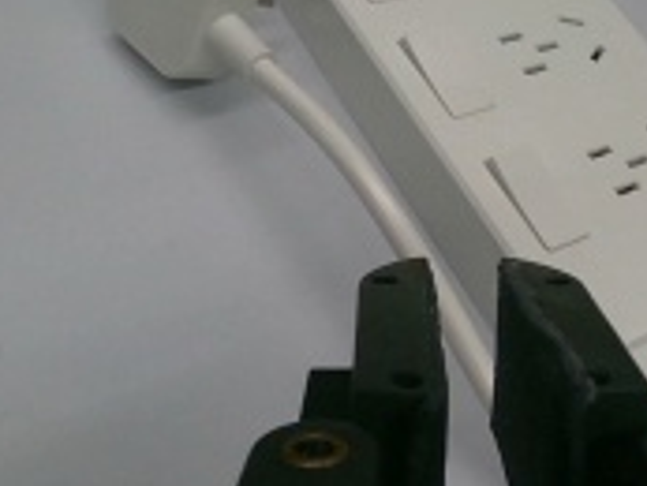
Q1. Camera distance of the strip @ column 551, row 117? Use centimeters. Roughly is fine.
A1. about 22 cm

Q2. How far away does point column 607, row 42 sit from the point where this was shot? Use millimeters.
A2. about 238 mm

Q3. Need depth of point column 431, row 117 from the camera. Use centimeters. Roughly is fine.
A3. about 21 cm

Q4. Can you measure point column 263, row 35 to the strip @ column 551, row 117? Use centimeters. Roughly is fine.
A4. about 9 cm

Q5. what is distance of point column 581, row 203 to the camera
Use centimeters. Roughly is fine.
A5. about 20 cm

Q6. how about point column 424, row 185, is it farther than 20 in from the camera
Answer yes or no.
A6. no

